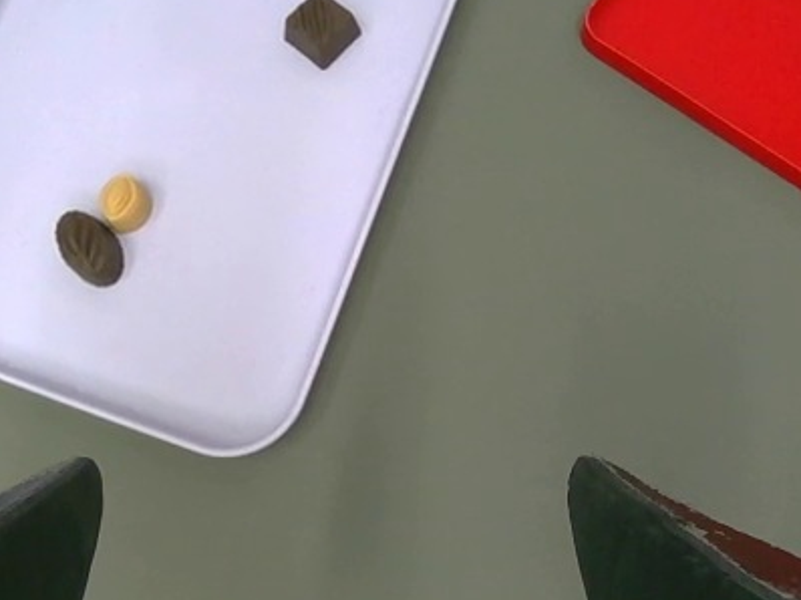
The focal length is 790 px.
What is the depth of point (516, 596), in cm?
32.0
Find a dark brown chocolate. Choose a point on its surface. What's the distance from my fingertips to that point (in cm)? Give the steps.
Where the fingertips would meet: at (332, 474), depth ≈ 14.9 cm
Dark brown chocolate: at (323, 27), depth ≈ 35.8 cm
Ahead = object depth − fingertip depth = 35.8 − 14.9 = 20.9 cm
Right of the fingertips ≈ -1.0 cm
Down from the fingertips ≈ -17.5 cm
Distance = √(ahead² + right² + down²) = √(20.9² + (-1.0)² + (-17.5)²) = 27.3 cm
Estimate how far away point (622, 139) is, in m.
0.356
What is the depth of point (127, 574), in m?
0.332
